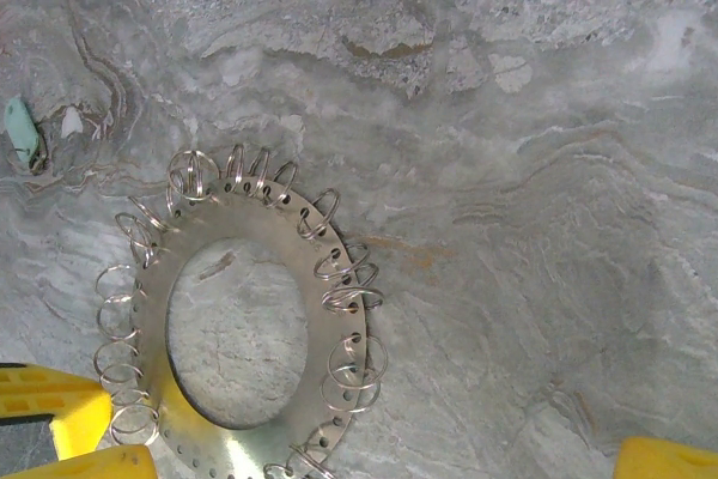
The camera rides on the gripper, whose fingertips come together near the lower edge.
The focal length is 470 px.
[INFO] the round perforated plate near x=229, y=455 observed depth: 0.211 m.
[INFO] left or right from the fingertips to the round perforated plate: Left.
